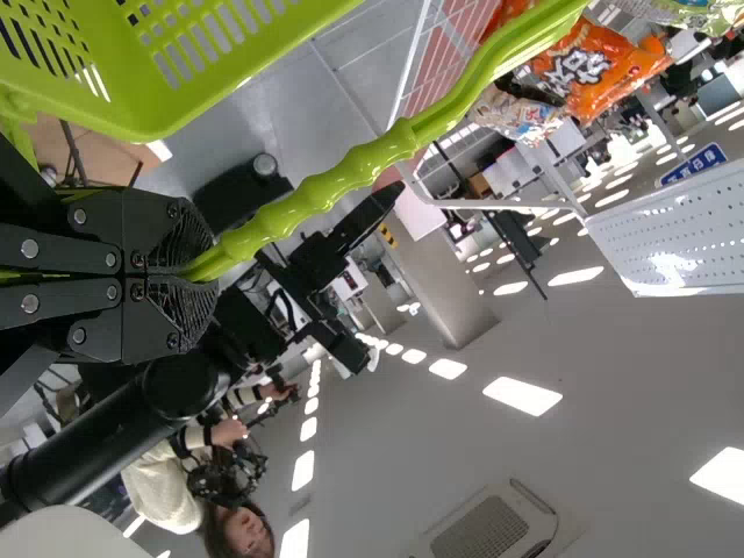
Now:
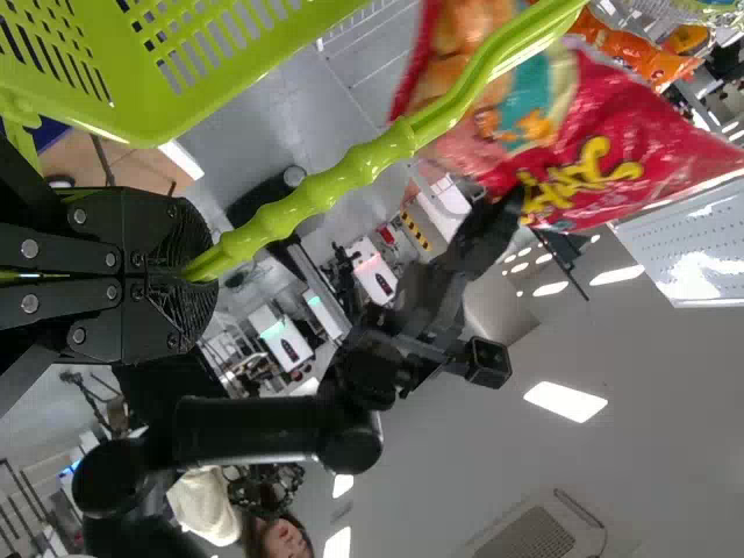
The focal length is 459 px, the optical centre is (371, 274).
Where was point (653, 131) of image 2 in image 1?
moved
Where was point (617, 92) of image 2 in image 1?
moved
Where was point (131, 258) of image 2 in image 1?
on the gripper
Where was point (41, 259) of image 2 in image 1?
on the gripper
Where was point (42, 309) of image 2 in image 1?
on the gripper
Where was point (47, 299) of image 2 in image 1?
on the gripper
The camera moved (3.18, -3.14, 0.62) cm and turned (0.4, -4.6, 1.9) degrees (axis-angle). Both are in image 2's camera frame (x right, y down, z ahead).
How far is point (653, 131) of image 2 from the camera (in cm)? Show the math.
In image 1: it moved, so can't triangulate
Depth by eye ≈ 29.5 cm
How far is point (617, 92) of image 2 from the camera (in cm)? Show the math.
In image 1: it moved, so can't triangulate
Depth by eye ≈ 29.3 cm
